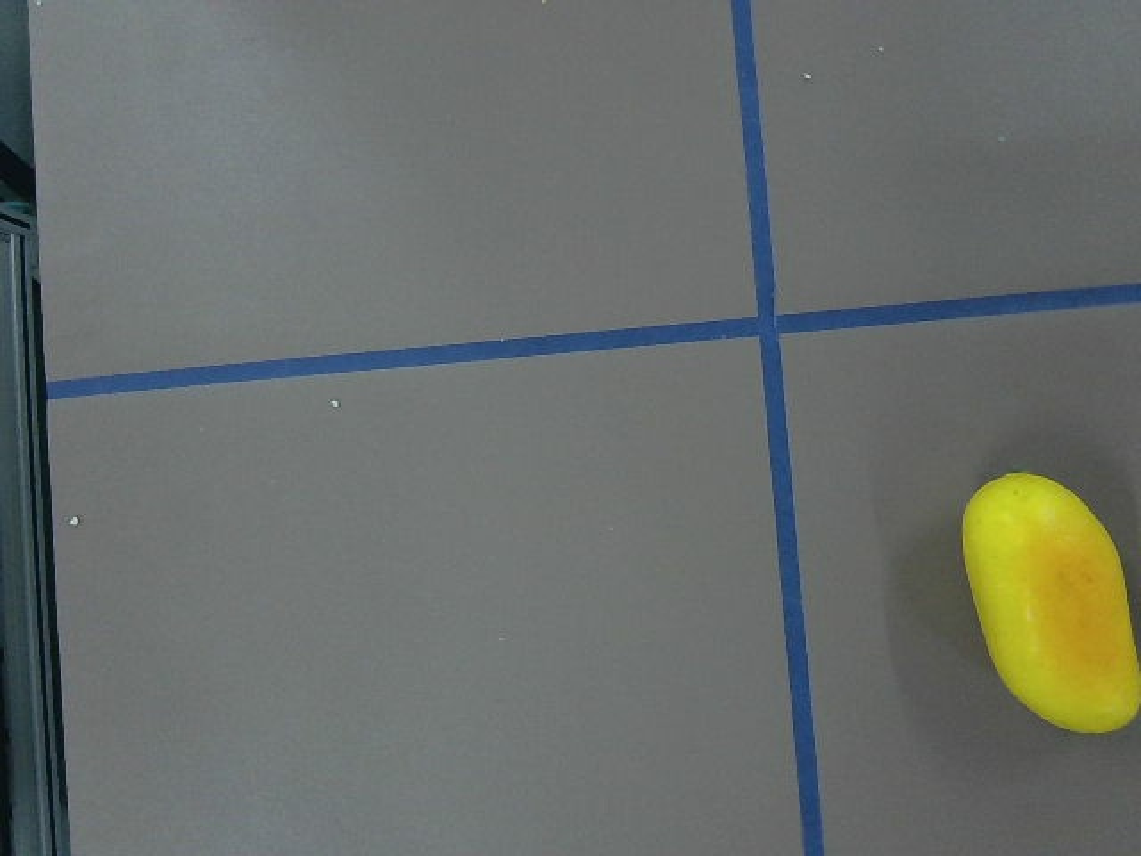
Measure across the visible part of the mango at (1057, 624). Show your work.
Physical size ≈ 11.5 cm
Endpoints: (1021, 472), (1083, 732)
Size in the image = sqrt((1083 - 1021)^2 + (732 - 472)^2) = 267 px
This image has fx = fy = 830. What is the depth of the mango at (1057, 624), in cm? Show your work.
Distance = focal length * physical size / size in the image = 830 * 11.5 / 267 = 35.7 cm
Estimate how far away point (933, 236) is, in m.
0.415
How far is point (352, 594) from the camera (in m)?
0.435
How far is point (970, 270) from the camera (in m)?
0.413
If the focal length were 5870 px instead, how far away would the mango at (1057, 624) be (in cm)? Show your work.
Distance = focal length * physical size / size in the image = 5870 * 11.5 / 267 = 252.8 cm
